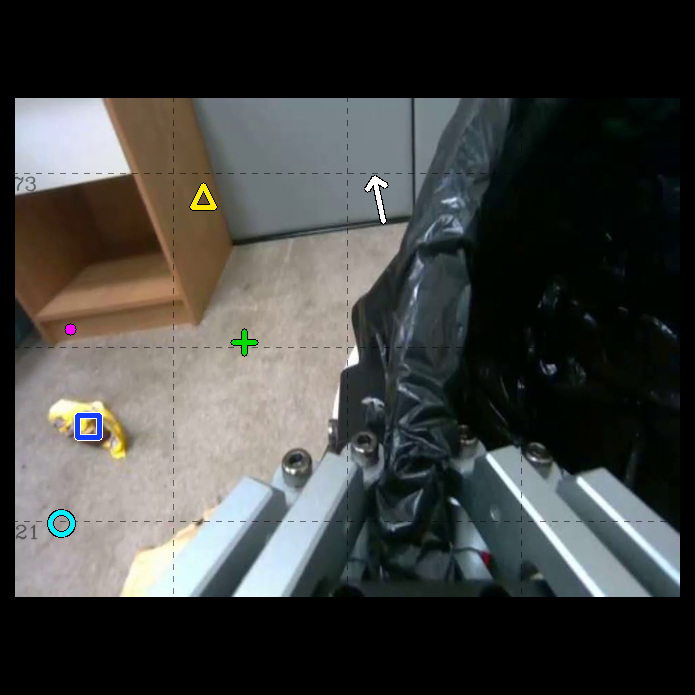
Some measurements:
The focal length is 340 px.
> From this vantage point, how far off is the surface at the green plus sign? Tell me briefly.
The camera is 71.5 centimetres from the surface at the green plus sign.
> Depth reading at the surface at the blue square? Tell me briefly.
The camera is 60.1 centimetres from the surface at the blue square.
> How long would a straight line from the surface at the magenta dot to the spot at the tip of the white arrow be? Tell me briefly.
It's about 80.9 centimetres.
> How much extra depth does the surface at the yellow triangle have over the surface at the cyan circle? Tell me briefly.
by 34.3 centimetres
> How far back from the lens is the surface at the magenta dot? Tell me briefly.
Estimated at 79.5 centimetres.
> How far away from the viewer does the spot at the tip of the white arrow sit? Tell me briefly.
About 90.4 centimetres.
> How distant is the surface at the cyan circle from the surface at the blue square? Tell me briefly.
Around 13.9 centimetres.
